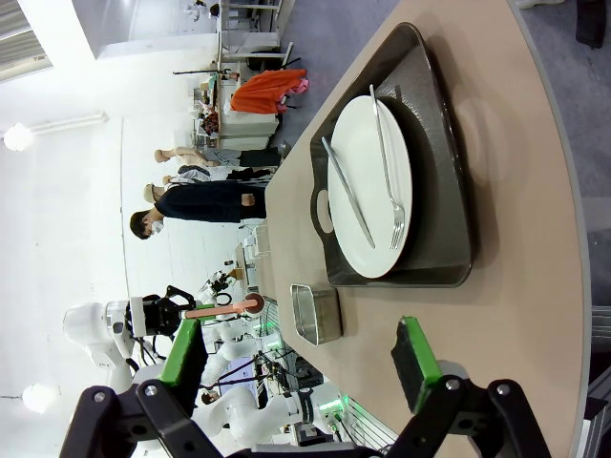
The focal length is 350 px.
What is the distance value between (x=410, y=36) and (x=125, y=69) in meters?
4.229

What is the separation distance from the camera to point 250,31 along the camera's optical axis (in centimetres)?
393.4

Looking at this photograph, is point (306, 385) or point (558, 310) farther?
point (306, 385)

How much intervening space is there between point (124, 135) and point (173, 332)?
4.361 meters

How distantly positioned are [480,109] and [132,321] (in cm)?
63.3

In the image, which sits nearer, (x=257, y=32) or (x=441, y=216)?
(x=441, y=216)

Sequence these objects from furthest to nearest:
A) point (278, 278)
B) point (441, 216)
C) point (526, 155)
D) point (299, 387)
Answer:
point (299, 387) → point (278, 278) → point (441, 216) → point (526, 155)

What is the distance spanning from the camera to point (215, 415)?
0.987 meters

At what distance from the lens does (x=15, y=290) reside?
3.489m

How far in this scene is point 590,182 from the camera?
0.809 meters

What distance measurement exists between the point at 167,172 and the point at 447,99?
4504 millimetres

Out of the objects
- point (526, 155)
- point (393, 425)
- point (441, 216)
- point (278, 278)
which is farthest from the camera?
point (278, 278)

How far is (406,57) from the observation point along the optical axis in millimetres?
370

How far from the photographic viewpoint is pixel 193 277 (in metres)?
4.423

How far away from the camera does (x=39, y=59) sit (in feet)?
9.433

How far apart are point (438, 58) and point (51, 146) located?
5.081 m

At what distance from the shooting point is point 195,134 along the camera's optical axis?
4295 mm

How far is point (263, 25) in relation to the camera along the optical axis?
3988 mm

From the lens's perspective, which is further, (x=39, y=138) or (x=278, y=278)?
(x=39, y=138)

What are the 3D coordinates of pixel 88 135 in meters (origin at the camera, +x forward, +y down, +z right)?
(3.909, -1.383, -2.972)

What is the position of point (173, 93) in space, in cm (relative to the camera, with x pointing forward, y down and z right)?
(406.4, -188.2, -175.9)

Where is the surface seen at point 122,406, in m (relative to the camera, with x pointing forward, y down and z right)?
(0.088, 0.053, -0.057)

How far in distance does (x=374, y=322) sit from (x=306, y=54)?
3235 millimetres
